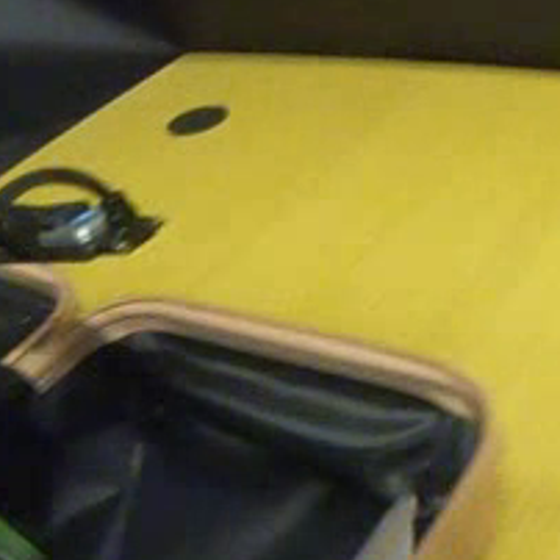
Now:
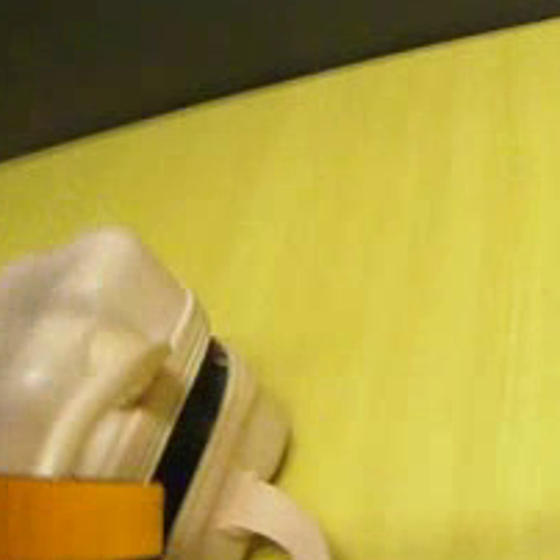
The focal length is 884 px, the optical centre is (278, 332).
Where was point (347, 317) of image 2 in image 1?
out of view
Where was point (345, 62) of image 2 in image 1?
out of view
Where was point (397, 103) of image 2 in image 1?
out of view
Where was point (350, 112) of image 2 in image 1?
out of view
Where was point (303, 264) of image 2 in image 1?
out of view
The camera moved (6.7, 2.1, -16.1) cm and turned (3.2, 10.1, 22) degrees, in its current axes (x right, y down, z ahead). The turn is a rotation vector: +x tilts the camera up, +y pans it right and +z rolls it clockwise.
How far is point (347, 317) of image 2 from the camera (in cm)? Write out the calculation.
Same point in image 1: out of view, so can't triangulate
Depth by eye ≈ 56.7 cm
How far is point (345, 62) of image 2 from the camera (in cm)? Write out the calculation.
Same point in image 1: out of view, so can't triangulate
Depth by eye ≈ 76.7 cm
